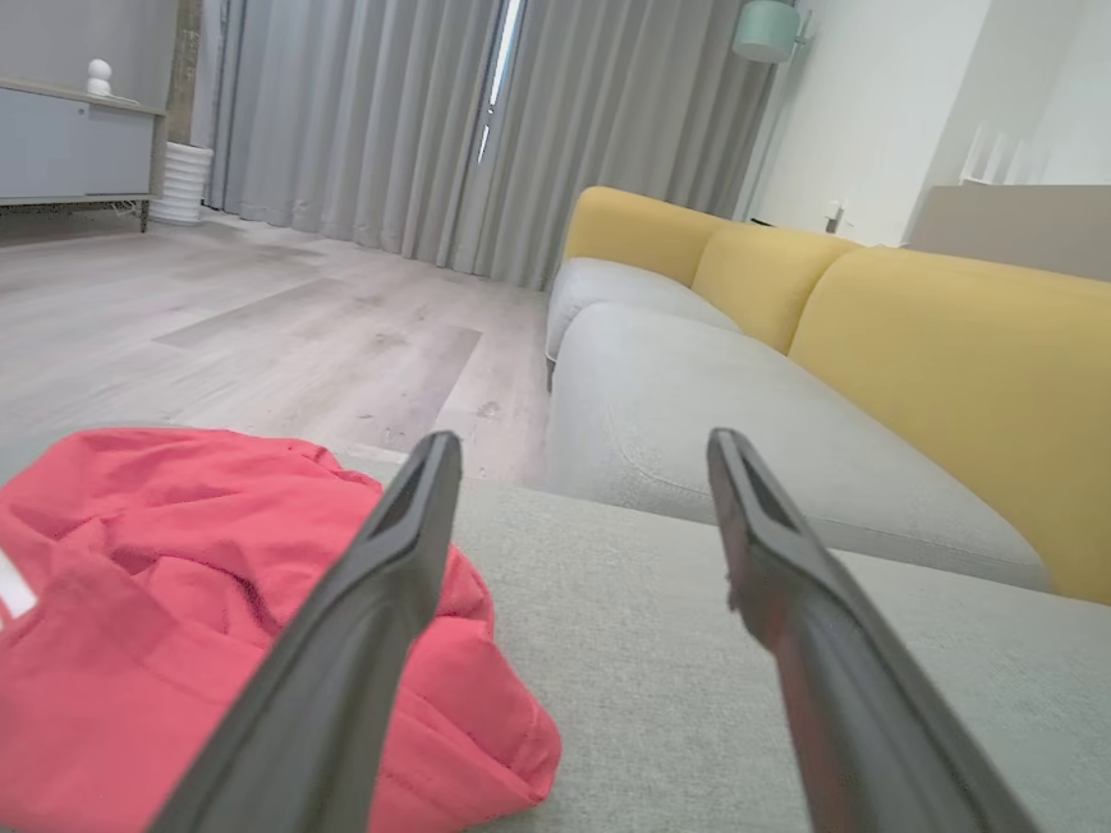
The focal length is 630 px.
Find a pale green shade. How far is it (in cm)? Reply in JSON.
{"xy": [769, 23], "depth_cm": 286.4}
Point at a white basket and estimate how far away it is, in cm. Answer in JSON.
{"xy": [173, 208], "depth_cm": 276.7}
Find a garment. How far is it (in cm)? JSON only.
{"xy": [166, 530], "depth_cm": 28.2}
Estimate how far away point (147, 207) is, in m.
2.496
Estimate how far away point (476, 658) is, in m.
0.213
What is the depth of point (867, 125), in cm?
223.6
